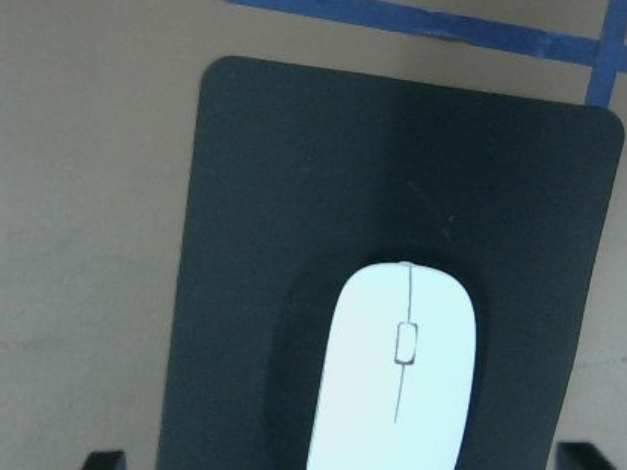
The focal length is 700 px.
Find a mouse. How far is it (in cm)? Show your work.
Pixel: (399, 352)
Endpoints: (319, 385), (468, 410)
Span in pixels = √((468 − 319)² + (410 − 385)²) = 151 px
Actual span ≈ 6.2 cm
Depth = focal length × actual span ÷ span in pixels = 700 × 6.2 ÷ 151 = 28.7 cm
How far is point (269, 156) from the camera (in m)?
0.261
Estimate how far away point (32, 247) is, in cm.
26.0
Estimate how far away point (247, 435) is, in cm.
28.4
